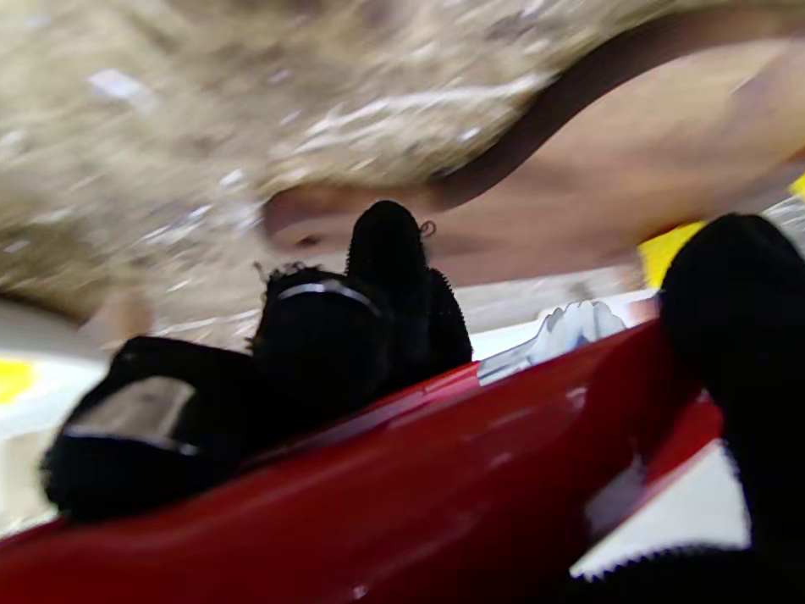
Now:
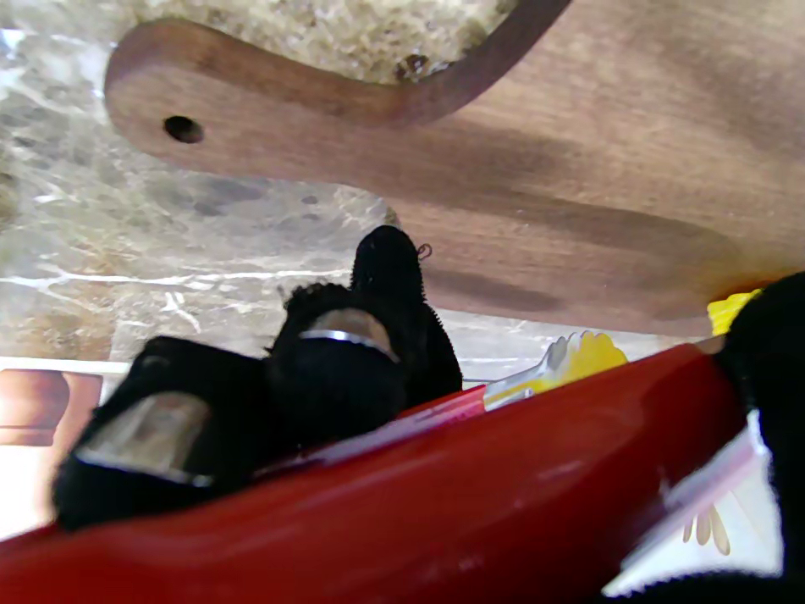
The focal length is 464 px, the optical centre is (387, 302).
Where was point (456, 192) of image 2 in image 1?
[467, 229]
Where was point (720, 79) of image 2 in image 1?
[618, 156]
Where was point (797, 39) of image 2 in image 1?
[654, 136]
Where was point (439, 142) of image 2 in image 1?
[460, 213]
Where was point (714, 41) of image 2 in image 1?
[610, 147]
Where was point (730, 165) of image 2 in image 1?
[633, 183]
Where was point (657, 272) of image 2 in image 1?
[600, 236]
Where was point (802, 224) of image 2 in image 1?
[686, 196]
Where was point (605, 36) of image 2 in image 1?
[553, 158]
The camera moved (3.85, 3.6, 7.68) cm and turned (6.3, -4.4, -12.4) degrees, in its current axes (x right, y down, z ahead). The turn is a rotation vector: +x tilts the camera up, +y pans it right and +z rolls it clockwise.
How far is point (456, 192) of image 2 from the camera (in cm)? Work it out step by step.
In image 1: (467, 229)
Lens distortion: small
Corrected for the turn = (467, 229) rotated by (-6.3, 4.4, 12.4) degrees = (512, 302)
Disparity in y = 302 - 192 = 110 px
Pixels from centre = 302 - 302 = 0 px
Depth = (focal length * move down - pixels from centre * move ahead) / disparity = (464 * 3.6 - 0 * 7.68) / 110 = (1670.4 - 0) / 110 = 1670.4 / 110 = 15.2 cm
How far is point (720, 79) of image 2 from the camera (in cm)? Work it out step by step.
In image 1: (618, 156)
Lens distortion: small
Corrected for the turn = (618, 156) rotated by (-6.3, 4.4, 12.4) degrees = (680, 262)
Disparity in y = 262 - 79 = 183 px
Pixels from centre = 262 - 302 = -40 px
Depth = (focal length * move down - pixels from centre * move ahead) / disparity = (464 * 3.6 - (-40) * 7.68) / 183 = (1670.4 - (-307.2)) / 183 = 1977.6 / 183 = 10.8 cm
